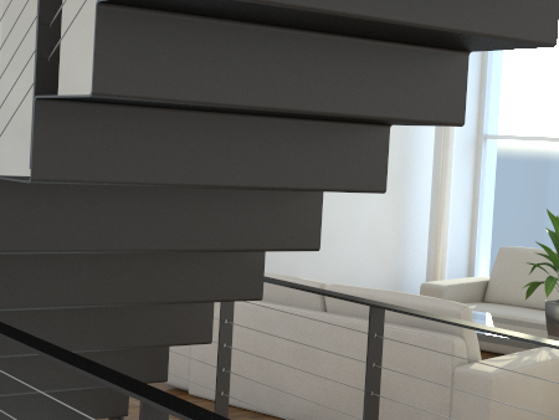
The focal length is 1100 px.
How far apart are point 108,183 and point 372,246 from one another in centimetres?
563

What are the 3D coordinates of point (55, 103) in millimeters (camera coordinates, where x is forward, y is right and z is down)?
(2146, -440, -208)

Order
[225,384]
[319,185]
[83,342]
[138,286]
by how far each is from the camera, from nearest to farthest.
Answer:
[319,185]
[138,286]
[83,342]
[225,384]

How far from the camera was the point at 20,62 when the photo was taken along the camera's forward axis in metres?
5.21

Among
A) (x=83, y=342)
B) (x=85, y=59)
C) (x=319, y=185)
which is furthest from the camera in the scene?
(x=85, y=59)

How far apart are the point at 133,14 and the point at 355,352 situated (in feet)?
8.23

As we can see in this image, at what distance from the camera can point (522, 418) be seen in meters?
4.08

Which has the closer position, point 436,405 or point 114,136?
point 114,136

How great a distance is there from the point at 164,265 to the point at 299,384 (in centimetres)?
166

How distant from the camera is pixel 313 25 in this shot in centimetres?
210

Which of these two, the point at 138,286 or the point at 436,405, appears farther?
the point at 436,405

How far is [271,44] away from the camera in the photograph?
214 cm

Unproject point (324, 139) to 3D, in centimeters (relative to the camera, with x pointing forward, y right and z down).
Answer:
(255, 10, -16)

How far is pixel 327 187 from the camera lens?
2.57 meters

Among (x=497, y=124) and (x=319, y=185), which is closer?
(x=319, y=185)

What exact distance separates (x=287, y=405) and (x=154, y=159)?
2.35 m

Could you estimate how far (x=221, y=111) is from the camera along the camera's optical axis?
90.9 inches

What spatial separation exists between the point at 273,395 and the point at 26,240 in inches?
89.2

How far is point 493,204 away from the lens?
8.83 meters

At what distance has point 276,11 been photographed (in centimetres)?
192

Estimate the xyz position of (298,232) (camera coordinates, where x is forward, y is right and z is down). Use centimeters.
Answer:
(283, 5, 6)

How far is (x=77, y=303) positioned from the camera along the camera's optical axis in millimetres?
2749

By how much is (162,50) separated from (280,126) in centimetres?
53
